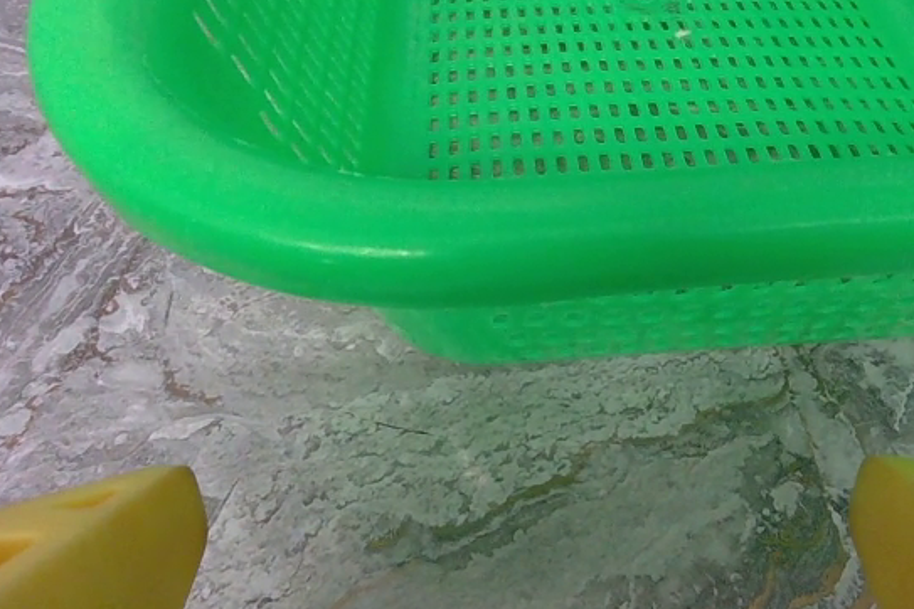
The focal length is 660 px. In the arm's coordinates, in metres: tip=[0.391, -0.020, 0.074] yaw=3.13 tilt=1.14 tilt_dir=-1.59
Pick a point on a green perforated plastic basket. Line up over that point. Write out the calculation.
Green perforated plastic basket: at (488, 238)
Where the gripper would land: (527, 588)
Error right in the image ≈ -0.005 m
Error up in the image ≈ 0.015 m
Image right, in the arm's axes = (cos(yaw), sin(yaw)) = (cos(3.13), sin(3.13)) = (-1.000, 0.012)
Image up, in the arm's axes = (-sin(yaw), cos(yaw)) = (-0.012, -1.000)
Move = error right × image right + error up × image up = -0.005 × (-1.000, 0.012) + 0.015 × (-0.012, -1.000) = (0.005, -0.015) m
Target = tip + move = (0.391, -0.020) + (0.005, -0.015) = (0.396, -0.035) m
Length of the move = √(0.005² + (-0.015)²) = 0.016 m
Lined up to begin with (within 0.02 m)? 0.016 < 0.02, so yes
